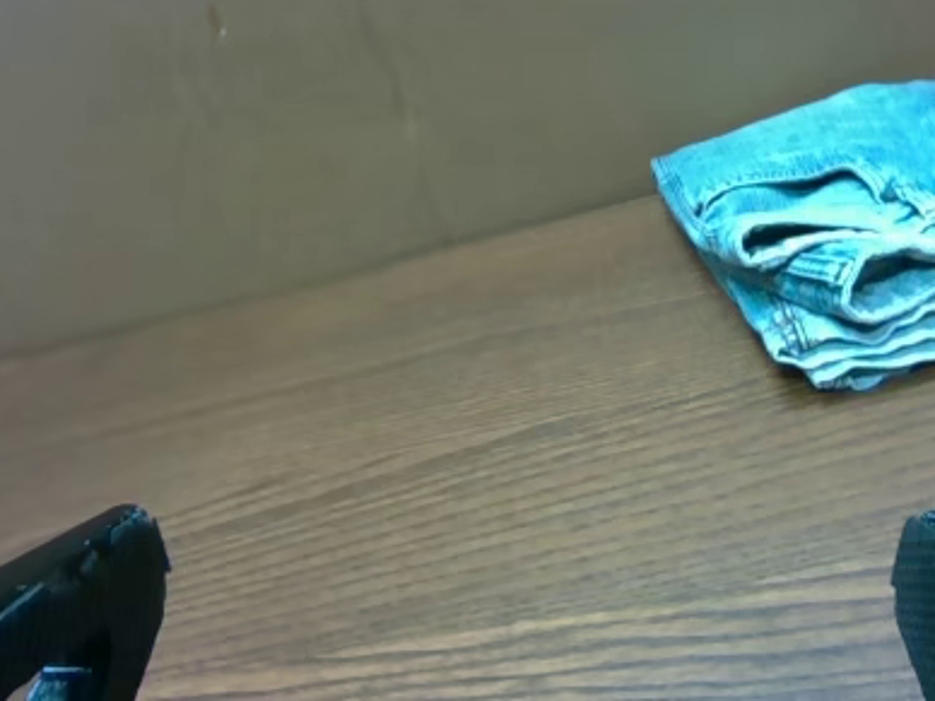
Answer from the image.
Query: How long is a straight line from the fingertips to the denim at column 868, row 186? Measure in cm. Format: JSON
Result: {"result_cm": 40.7}
